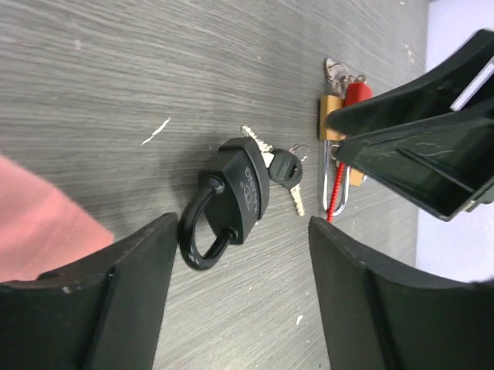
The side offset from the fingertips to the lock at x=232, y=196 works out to 0.6 cm left.
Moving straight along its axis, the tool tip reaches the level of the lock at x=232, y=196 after 2.2 cm.
